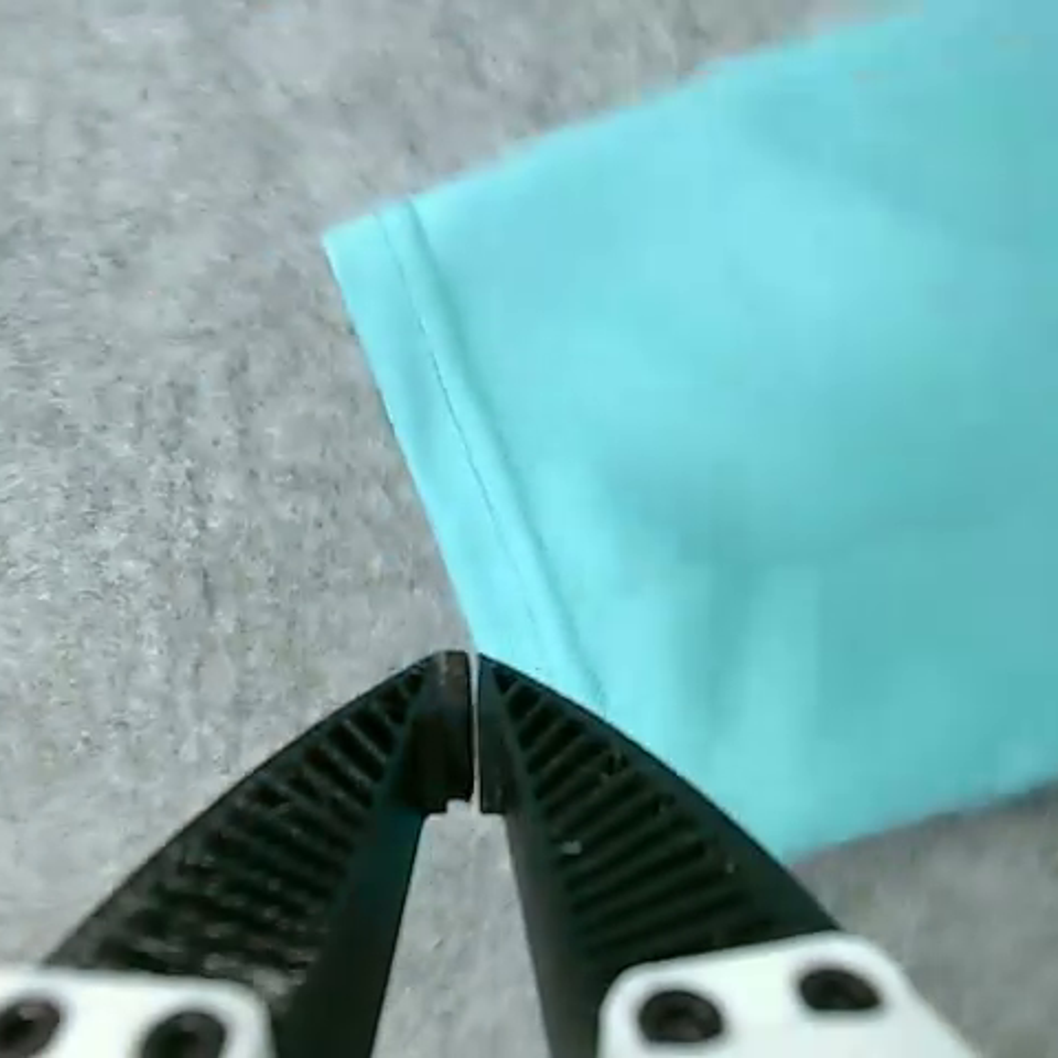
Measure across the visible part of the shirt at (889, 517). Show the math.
Actual size ≈ 15.2 cm
Opposite edges: (763, 52), (968, 805)
Size in the image = √((968 − 763)² + (805 − 52)²) = 780 px
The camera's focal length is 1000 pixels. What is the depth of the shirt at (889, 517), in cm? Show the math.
Depth = focal length × actual size / size in the image = 1000 × 15.2 / 780 = 19.5 cm
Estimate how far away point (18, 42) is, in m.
0.222
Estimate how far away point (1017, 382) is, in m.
0.191
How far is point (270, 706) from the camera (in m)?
0.205
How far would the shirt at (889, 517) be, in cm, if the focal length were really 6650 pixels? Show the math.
Depth = focal length × actual size / size in the image = 6650 × 15.2 / 780 = 129.6 cm
